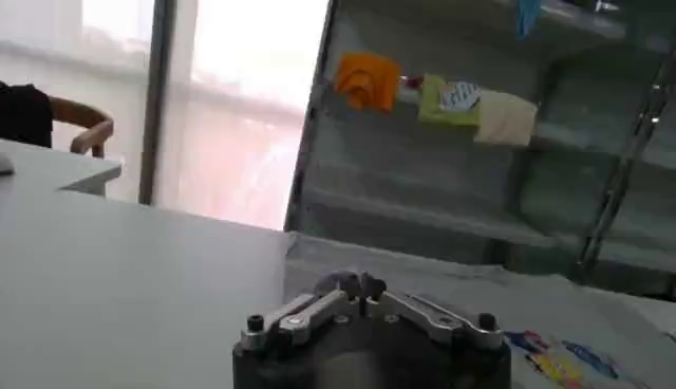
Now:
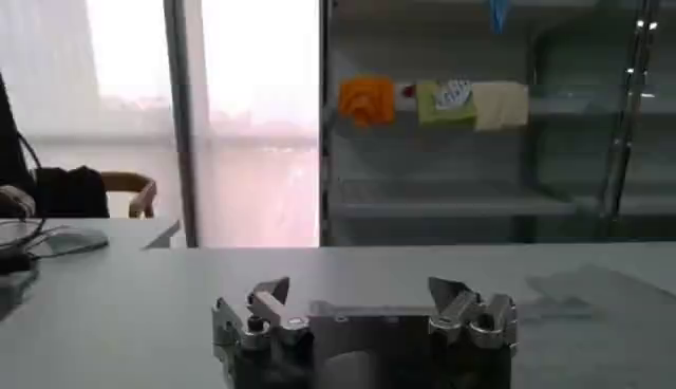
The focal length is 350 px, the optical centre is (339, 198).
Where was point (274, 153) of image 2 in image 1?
[254, 121]
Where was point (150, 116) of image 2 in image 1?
[127, 53]
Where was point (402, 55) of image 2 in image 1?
[413, 46]
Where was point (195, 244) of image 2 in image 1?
[148, 201]
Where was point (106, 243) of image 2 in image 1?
[11, 172]
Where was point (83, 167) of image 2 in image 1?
[30, 85]
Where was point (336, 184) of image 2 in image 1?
[314, 167]
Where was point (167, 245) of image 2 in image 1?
[101, 193]
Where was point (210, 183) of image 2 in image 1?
[178, 138]
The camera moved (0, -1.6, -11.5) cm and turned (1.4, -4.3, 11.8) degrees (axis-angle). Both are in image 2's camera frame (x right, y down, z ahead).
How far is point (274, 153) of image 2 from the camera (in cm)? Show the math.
Same point in image 1: (254, 121)
Lens distortion: small
Corrected for the turn = (254, 121) rotated by (-1.4, 4.3, -11.8) degrees = (269, 147)
Disparity in y = 147 - 153 = -6 px, too small to triangulate
Depth: about 176.3 cm
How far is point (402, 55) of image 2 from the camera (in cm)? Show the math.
Same point in image 1: (413, 46)
Lens distortion: small
Corrected for the turn = (413, 46) rotated by (-1.4, 4.3, -11.8) degrees = (408, 39)
Disparity in y = 39 - 55 = -16 px
Pixels from centre = 39 - 198 = -159 px
Depth = (focal length * move down - pixels from centre * move ahead) / disparity = (350 * (-1.6) - (-159) * (-11.5)) / (-16) = (-560 - 1828.5) / (-16) = -2388.5 / (-16) = 149.3 cm
